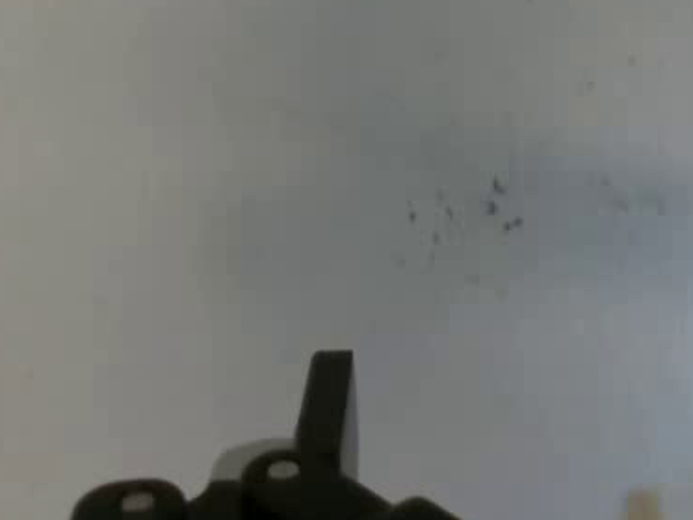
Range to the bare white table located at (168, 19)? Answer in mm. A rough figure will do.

359 millimeters

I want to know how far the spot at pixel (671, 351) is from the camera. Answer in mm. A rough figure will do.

309 millimeters

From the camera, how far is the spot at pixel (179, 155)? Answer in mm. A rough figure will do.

349 millimeters

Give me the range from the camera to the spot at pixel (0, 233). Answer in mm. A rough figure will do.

355 millimeters

